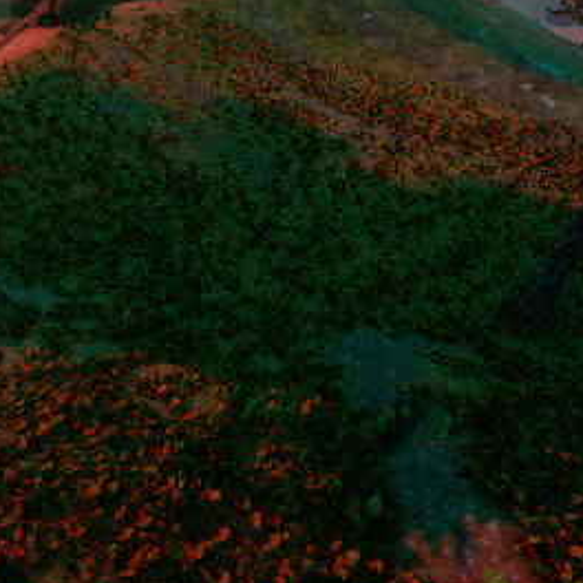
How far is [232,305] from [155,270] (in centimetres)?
306

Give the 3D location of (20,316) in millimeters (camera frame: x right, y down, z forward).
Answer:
(-6527, 564, 16515)

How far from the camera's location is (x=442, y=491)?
1230 centimetres

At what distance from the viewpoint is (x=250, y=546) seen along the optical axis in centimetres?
1060

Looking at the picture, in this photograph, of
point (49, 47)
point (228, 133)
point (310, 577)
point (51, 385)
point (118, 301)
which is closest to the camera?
point (310, 577)

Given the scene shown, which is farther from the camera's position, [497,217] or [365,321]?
[497,217]

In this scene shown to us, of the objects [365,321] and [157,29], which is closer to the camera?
[365,321]

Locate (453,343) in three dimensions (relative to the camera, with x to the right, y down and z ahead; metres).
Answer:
(3.95, 1.14, 18.86)

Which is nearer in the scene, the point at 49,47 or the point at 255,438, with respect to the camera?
the point at 255,438

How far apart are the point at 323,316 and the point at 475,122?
65.4ft

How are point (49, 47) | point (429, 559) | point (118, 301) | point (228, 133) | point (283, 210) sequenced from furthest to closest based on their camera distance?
1. point (49, 47)
2. point (228, 133)
3. point (283, 210)
4. point (118, 301)
5. point (429, 559)

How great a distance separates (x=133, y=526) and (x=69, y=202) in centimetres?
1677

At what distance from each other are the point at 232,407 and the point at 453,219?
12.8m

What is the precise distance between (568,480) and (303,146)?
17997mm

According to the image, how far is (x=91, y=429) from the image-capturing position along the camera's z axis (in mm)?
12125

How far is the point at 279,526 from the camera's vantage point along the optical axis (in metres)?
11.2

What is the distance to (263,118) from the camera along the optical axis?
96.7ft

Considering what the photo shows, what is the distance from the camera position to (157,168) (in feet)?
87.7

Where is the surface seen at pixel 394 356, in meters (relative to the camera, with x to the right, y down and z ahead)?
(2.30, 1.39, 17.50)

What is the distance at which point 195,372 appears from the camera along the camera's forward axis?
15.9 meters

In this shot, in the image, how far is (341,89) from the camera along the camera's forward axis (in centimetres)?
3559

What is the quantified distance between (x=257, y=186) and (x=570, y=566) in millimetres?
17713

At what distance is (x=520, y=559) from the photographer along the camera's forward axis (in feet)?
35.9
